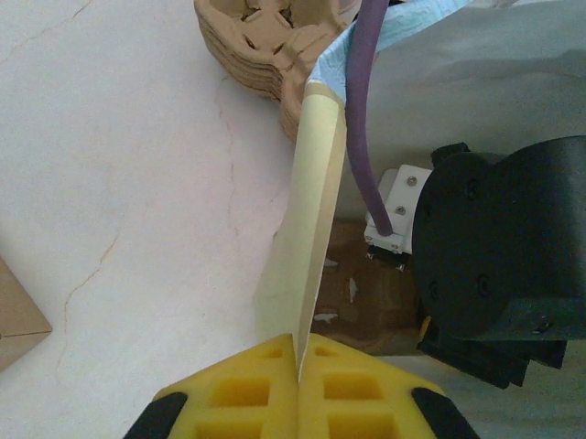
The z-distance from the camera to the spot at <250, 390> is 72 millimetres.
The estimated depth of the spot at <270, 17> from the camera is 331 millimetres.
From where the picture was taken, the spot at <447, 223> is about 117 millimetres away.
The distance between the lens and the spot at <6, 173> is 331 millimetres.
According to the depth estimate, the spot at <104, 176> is 337 millimetres from the camera.
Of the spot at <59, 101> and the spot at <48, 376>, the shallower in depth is the spot at <48, 376>.
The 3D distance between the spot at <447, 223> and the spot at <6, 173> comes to 385 millimetres.
